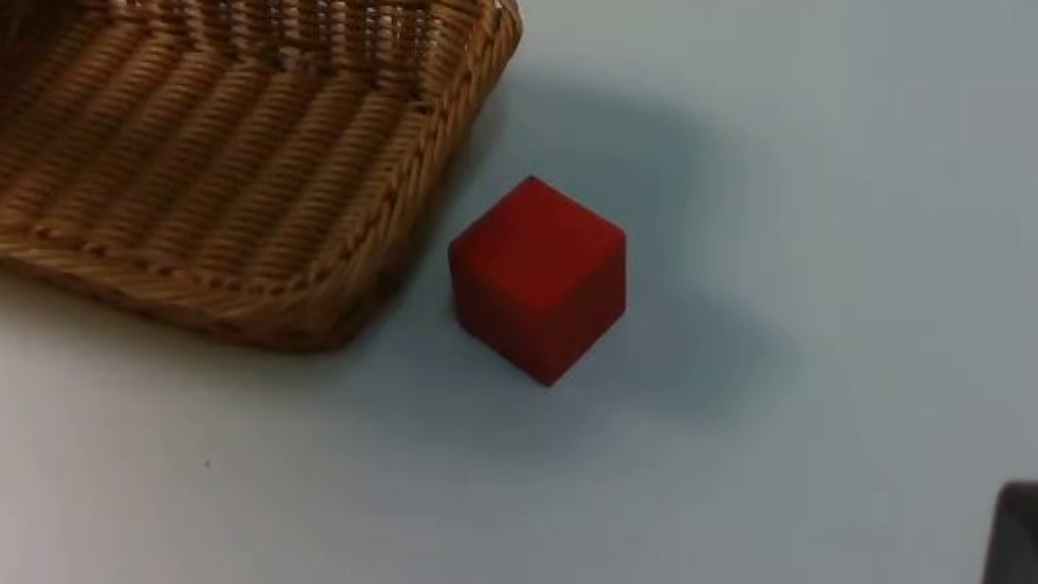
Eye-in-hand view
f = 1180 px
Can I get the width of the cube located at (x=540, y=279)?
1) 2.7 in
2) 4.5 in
1
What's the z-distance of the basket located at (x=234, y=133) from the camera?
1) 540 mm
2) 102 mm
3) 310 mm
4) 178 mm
1
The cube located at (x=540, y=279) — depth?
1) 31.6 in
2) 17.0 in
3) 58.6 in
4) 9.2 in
2
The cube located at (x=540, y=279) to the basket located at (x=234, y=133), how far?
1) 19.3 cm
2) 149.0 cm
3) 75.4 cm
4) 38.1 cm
1
